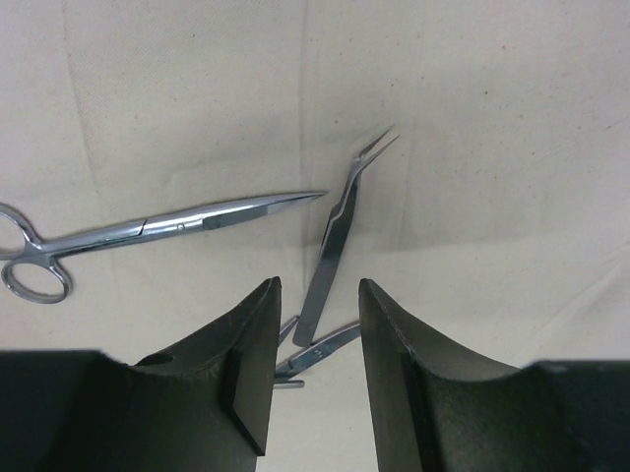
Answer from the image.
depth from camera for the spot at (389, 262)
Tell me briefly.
The spot at (389, 262) sits 17 centimetres from the camera.
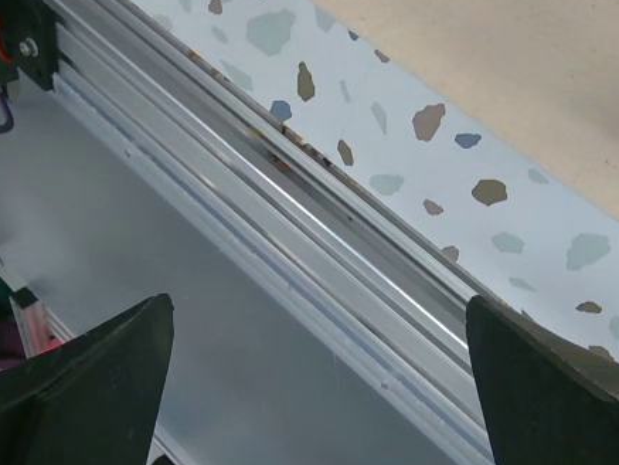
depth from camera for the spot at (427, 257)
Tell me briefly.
The spot at (427, 257) sits 28 centimetres from the camera.
